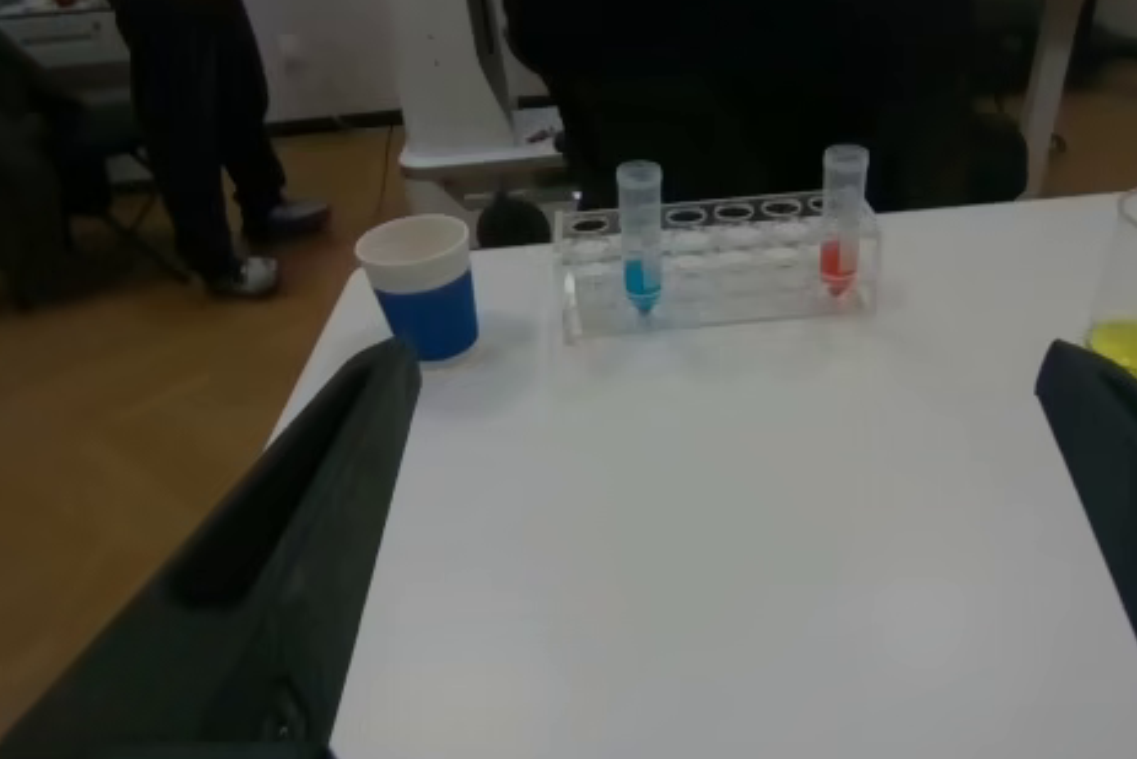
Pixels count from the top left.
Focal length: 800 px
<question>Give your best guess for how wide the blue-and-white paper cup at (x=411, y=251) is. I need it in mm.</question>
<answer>66</answer>
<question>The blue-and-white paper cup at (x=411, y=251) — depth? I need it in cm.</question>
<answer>57.2</answer>
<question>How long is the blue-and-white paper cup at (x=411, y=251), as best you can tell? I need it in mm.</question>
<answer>106</answer>
